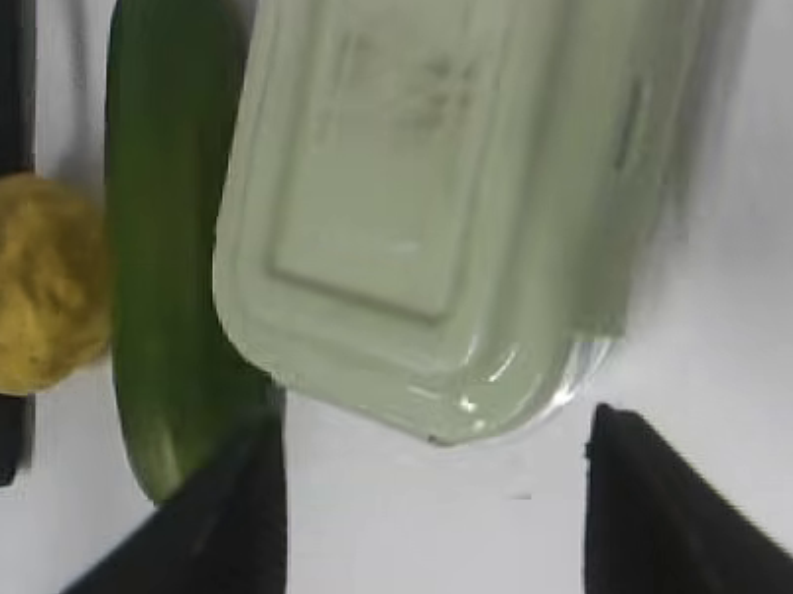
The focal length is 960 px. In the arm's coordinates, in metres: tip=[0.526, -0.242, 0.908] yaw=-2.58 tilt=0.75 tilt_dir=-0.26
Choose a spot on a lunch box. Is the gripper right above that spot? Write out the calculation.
Lunch box: pixel (437, 134)
Spot straight below the gripper: (710, 424)
Offset right in the picture ≈ -0.038 m
Offset up in the picture ≈ 0.062 m
Picture right, in the arm's axes = (cos(yaw), sin(yaw)) = (cos(-2.58), sin(-2.58)) = (-0.846, -0.533)
Picture up, in the arm's axes = (-sin(yaw), cos(yaw)) = (0.533, -0.846)
Move = offset right * picture right + offset up * picture up = -0.038 * (-0.846, -0.533) + 0.062 * (0.533, -0.846) = (0.065, -0.032) m
Target = tip + move = (0.526, -0.242) + (0.065, -0.032) = (0.591, -0.274) m
Distance to move = sqrt(0.065^2 + (-0.032)^2) = 0.072 m
Lined up (within 0.02 m)? 0.072 >= 0.02, so no
